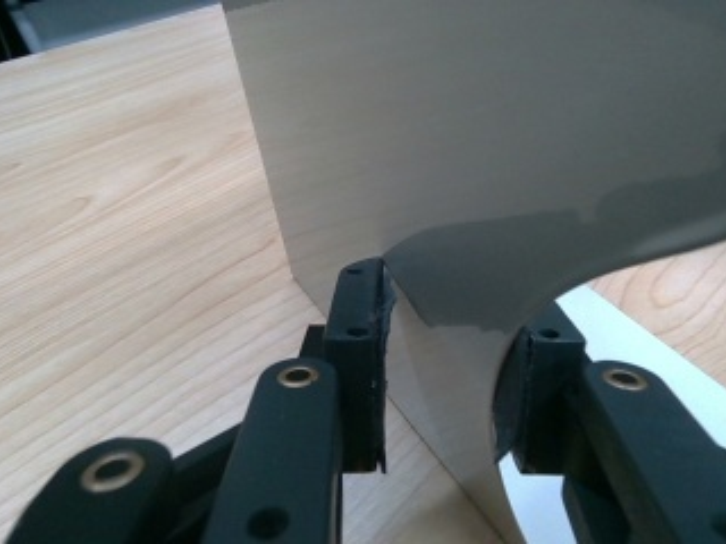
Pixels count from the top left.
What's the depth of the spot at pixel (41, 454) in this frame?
The estimated depth of the spot at pixel (41, 454) from the camera is 5.9 inches.
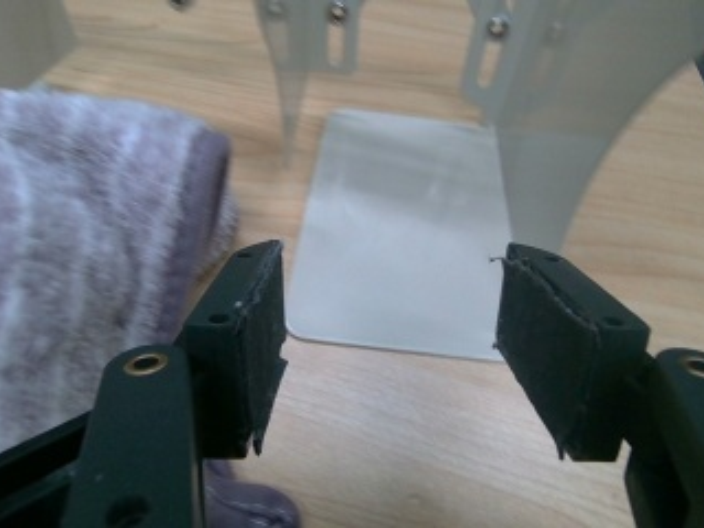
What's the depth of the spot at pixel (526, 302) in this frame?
The estimated depth of the spot at pixel (526, 302) from the camera is 3.6 inches.
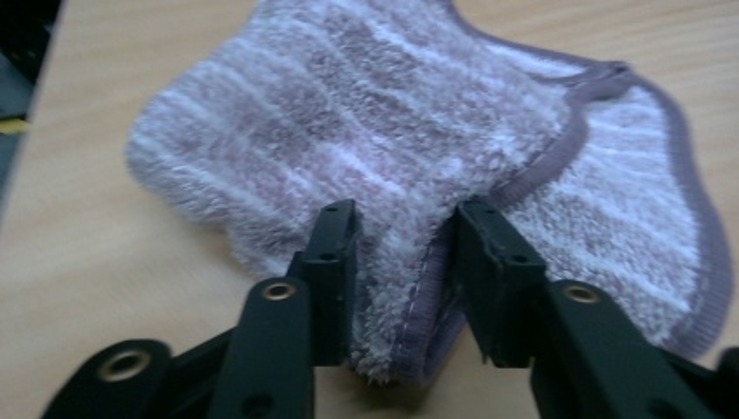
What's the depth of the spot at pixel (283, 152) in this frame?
The estimated depth of the spot at pixel (283, 152) from the camera is 4.9 inches.
